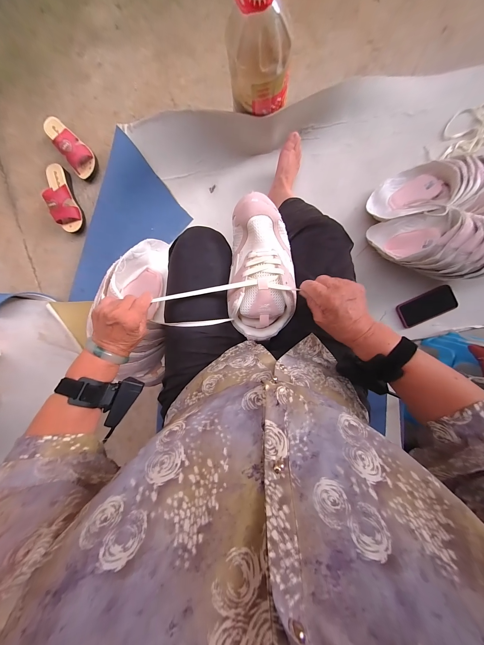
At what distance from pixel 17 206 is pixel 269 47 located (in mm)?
936

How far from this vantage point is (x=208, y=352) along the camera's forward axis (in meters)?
0.369

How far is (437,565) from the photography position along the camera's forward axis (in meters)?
0.140

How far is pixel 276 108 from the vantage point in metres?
0.572

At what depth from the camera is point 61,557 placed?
0.148 metres

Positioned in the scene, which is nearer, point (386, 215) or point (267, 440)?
point (267, 440)

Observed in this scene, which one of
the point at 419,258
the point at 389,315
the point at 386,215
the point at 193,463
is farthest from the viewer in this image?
the point at 389,315

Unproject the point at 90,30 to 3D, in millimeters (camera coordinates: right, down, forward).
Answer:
(-497, -956, 722)

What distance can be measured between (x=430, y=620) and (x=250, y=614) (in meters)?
0.099

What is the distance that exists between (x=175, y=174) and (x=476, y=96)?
896 mm

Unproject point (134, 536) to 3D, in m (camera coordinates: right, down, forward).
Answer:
(-0.073, 0.146, 0.150)

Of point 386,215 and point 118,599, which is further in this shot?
point 386,215

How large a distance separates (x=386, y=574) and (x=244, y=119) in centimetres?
88.3

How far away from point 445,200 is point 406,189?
0.342ft

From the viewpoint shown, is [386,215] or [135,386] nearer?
[135,386]

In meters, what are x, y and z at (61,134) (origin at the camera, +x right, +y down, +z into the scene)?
(-0.572, -0.594, 0.699)

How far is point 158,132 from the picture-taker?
0.666 meters

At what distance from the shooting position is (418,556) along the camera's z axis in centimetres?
14.3

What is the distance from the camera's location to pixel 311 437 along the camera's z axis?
0.201 m

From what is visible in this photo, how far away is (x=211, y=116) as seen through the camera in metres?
0.635

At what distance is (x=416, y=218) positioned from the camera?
61.7 cm

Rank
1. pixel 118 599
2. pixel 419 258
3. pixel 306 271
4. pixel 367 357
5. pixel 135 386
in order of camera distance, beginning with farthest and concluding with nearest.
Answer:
pixel 419 258
pixel 306 271
pixel 135 386
pixel 367 357
pixel 118 599

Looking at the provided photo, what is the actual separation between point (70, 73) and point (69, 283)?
70.2 cm
